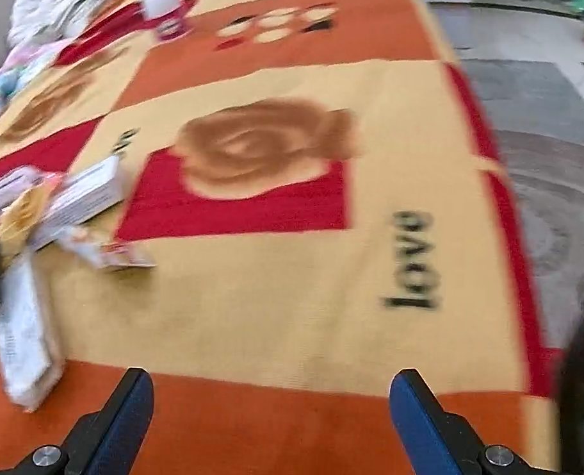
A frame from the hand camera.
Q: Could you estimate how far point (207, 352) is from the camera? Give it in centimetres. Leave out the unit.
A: 17.7
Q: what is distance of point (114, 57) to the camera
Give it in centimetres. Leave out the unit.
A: 48.5
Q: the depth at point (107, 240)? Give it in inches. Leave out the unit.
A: 8.5
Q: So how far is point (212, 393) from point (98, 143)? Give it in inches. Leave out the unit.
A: 10.8
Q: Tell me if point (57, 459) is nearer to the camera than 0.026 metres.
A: No
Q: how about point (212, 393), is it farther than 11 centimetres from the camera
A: Yes
